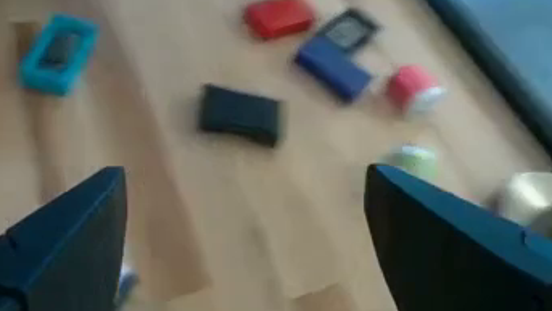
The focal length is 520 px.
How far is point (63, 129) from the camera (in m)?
0.349
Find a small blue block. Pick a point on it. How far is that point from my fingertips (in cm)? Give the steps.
Where the fingertips would meet: pixel (257, 183), depth ≈ 10.9 cm
Small blue block: pixel (322, 60), depth ≈ 43.0 cm
Ahead = object depth - fingertip depth = 43.0 - 10.9 = 32.1 cm
Right of the fingertips ≈ 8.5 cm
Down from the fingertips ≈ -4.6 cm
Total distance = √(ahead² + right² + down²) = √(32.1² + 8.5² + (-4.6)²) = 33.5 cm
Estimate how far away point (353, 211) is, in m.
0.361
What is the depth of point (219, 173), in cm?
35.6
